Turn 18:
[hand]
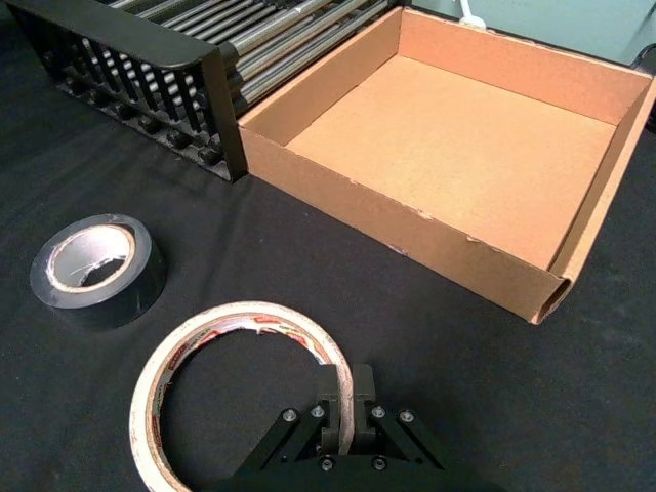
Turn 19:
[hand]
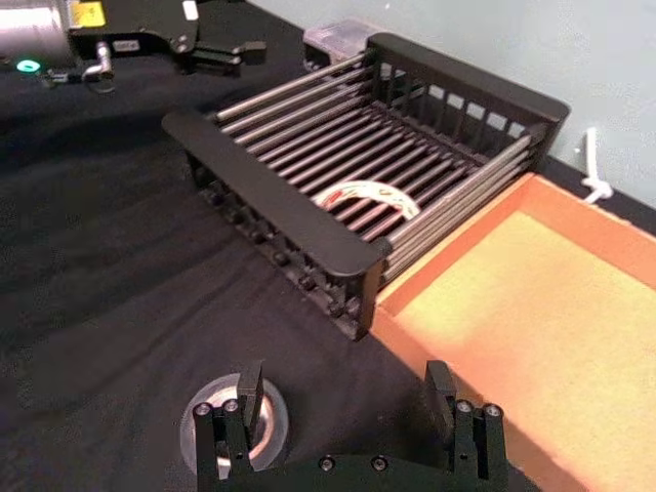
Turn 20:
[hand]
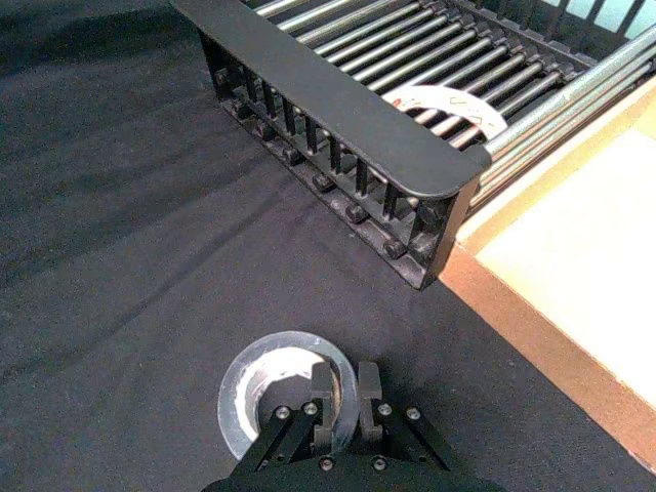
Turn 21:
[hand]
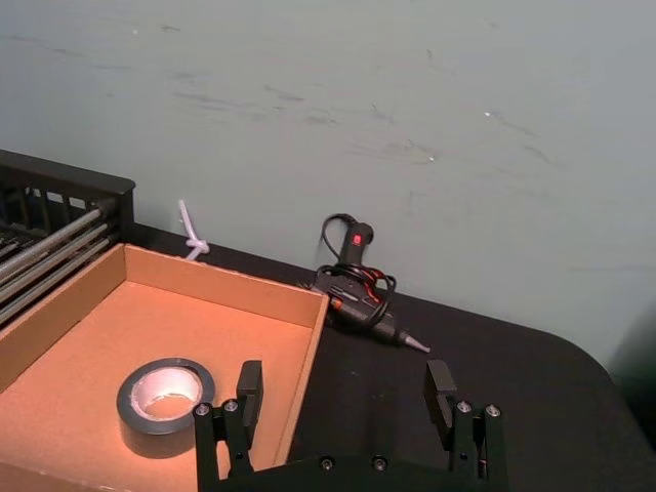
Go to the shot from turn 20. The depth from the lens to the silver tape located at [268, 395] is 0.19 metres.
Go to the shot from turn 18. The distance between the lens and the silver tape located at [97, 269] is 0.23 metres.
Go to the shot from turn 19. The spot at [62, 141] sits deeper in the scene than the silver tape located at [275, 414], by 0.22 metres.
